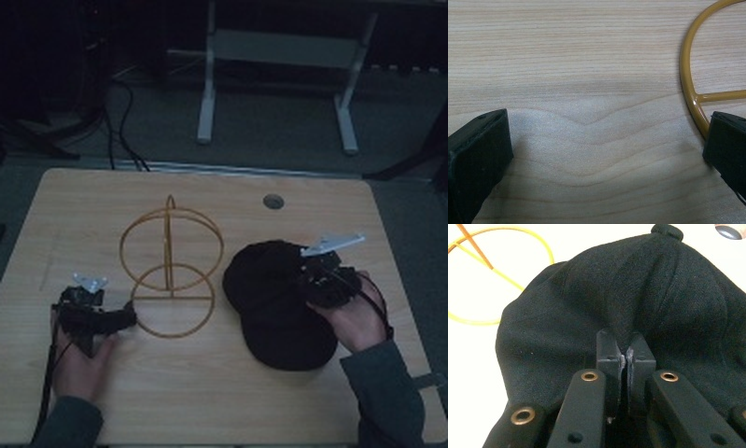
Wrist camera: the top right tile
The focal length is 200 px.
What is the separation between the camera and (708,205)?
12.8 centimetres

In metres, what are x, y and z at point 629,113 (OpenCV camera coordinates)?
(0.022, 0.001, 0.142)

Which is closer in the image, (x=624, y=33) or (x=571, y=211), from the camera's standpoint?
(x=571, y=211)

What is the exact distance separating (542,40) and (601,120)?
7.7cm

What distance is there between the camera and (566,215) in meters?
0.118

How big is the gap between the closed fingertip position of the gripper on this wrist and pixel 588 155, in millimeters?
28

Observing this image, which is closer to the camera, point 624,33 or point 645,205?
point 645,205

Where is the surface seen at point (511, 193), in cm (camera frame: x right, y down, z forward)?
(-5.1, 4.9, 11.8)

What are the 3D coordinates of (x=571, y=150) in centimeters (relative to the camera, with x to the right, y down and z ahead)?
(-1.7, 2.5, 13.0)

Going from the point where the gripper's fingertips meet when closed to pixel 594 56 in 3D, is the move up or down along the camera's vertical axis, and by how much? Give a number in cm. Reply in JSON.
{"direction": "up", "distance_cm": 5.0}

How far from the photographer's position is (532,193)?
0.120 metres

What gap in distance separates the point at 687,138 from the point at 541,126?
0.099 m

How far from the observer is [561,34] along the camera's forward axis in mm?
158

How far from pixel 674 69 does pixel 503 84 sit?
12.7 cm

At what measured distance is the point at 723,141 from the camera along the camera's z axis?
8.9 centimetres

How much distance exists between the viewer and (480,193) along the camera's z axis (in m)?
0.070

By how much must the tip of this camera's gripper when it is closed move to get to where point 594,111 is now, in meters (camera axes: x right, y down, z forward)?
(-0.007, -0.008, 0.026)

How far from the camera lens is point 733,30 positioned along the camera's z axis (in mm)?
179

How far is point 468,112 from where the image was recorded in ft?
0.424

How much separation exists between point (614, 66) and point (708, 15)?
97 mm

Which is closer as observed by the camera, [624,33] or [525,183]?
[525,183]

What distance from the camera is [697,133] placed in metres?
0.142

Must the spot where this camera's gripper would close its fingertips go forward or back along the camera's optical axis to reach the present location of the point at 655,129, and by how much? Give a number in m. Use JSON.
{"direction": "forward", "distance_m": 0.026}

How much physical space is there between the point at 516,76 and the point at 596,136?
7.1 centimetres

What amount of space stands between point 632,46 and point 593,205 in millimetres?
119
